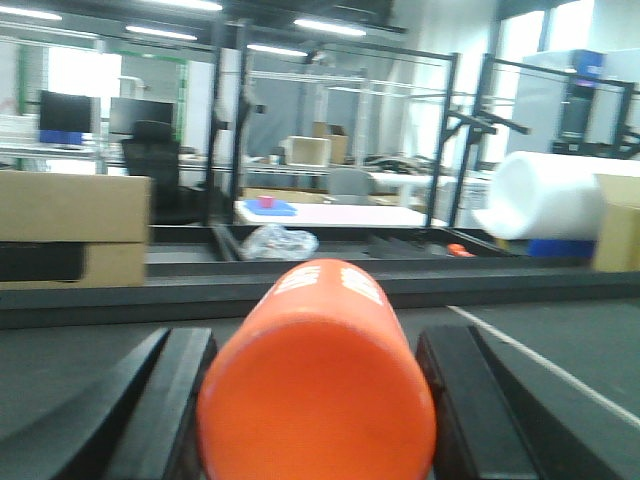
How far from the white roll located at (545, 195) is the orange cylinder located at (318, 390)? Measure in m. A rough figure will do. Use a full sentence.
The actual distance between the orange cylinder located at (318, 390) and the white roll located at (545, 195) is close to 1.7 meters.
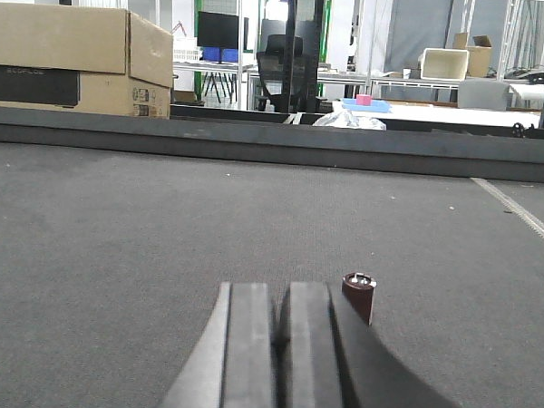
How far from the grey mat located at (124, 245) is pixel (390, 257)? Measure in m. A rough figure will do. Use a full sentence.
The actual distance between pixel (390, 257) and the grey mat located at (124, 245) is close to 0.3 meters.
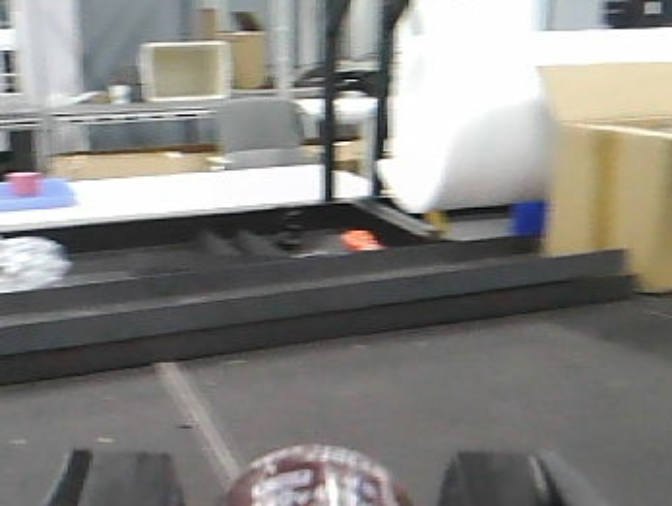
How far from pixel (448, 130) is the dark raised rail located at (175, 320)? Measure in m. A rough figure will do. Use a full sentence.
The actual distance between the dark raised rail located at (175, 320) and pixel (448, 130) is close to 0.7 meters.
